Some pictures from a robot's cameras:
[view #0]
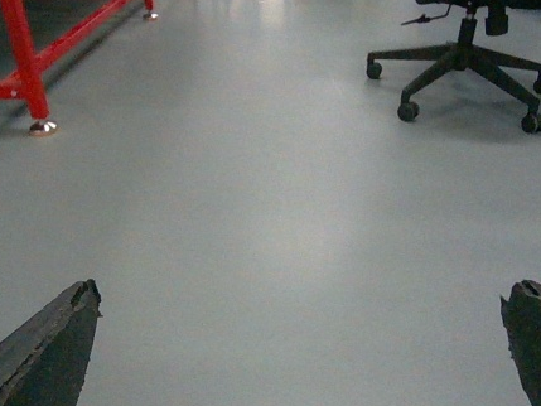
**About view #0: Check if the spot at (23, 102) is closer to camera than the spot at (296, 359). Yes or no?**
No

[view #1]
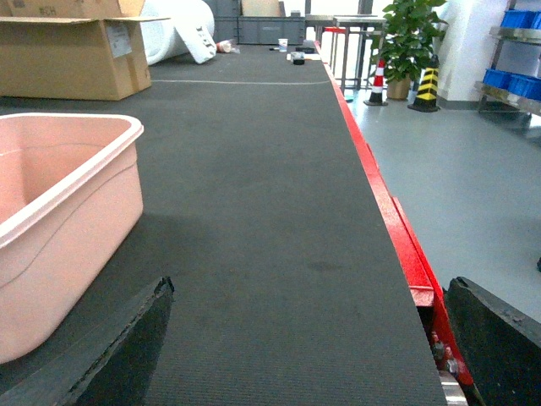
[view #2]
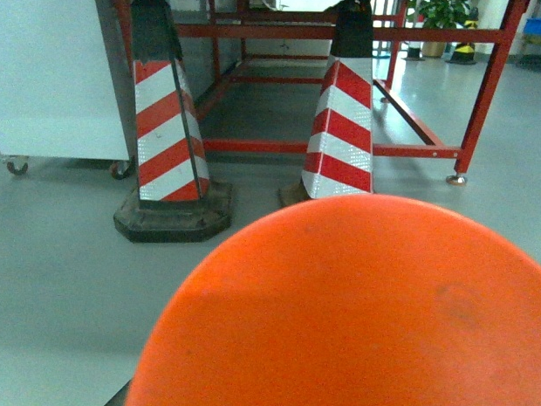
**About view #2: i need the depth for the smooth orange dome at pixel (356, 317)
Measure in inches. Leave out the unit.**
2.7

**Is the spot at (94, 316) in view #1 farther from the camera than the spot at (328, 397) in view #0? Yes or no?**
No

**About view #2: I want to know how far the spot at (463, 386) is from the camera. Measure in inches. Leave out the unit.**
2.4

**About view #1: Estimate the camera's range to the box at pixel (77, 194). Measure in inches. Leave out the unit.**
12.9

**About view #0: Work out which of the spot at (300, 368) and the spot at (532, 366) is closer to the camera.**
spot at (532, 366)

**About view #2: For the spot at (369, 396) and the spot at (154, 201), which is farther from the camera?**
spot at (154, 201)

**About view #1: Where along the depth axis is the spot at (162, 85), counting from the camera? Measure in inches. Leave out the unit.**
54.7

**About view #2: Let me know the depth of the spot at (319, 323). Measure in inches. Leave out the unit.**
2.7

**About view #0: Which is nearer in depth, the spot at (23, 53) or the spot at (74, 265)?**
spot at (74, 265)

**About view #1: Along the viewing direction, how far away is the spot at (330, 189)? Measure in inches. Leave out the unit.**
23.9

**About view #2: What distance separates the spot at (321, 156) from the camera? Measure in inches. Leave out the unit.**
41.3

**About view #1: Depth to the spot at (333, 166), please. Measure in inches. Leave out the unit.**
27.5

